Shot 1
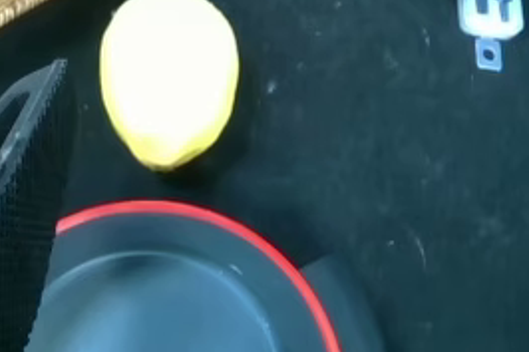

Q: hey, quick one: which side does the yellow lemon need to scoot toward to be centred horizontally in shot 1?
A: right
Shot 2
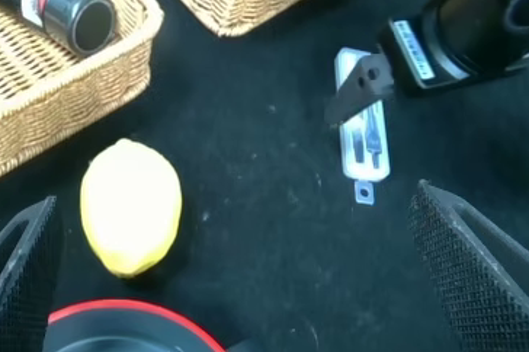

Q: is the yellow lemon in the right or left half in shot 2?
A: left
